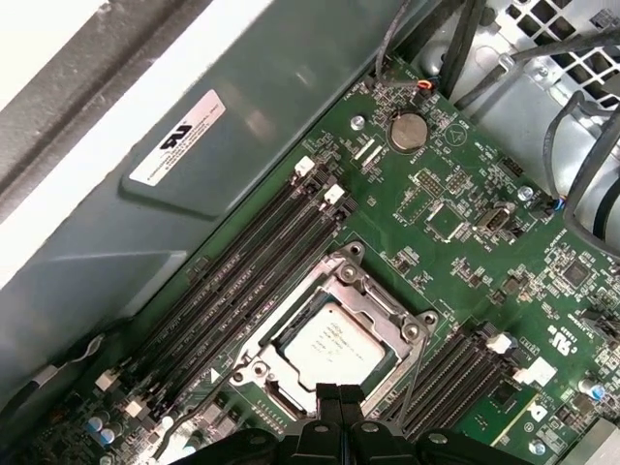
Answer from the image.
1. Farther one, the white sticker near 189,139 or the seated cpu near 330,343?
seated cpu
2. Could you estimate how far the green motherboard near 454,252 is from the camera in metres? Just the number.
0.211
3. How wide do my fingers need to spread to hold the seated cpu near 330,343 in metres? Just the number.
0.043
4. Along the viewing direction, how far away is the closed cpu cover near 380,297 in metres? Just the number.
0.204
